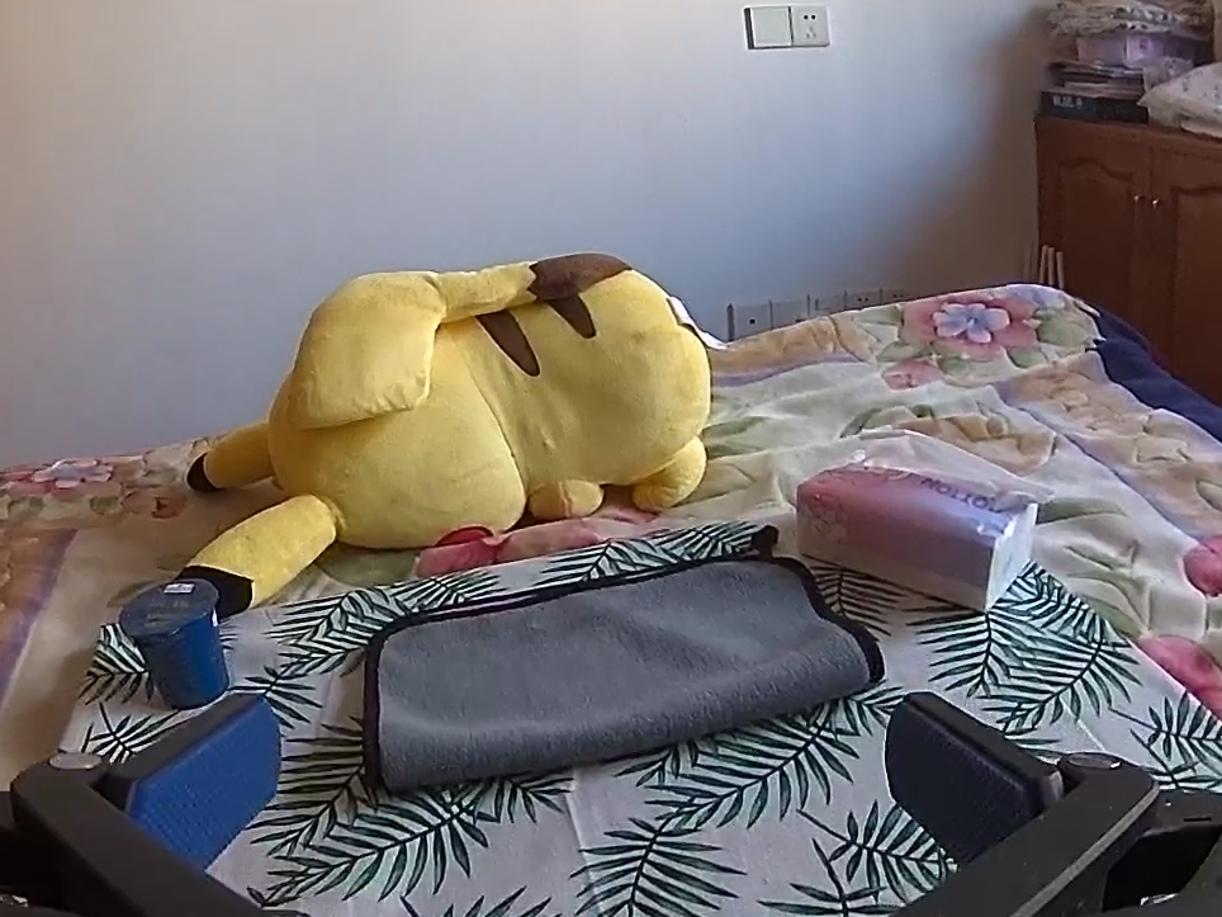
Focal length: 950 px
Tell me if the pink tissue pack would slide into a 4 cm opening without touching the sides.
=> no
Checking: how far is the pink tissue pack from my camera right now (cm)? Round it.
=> Its depth is about 60 cm.
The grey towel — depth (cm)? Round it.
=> Close to 56 cm.
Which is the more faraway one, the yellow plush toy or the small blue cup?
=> The yellow plush toy sits farther back.
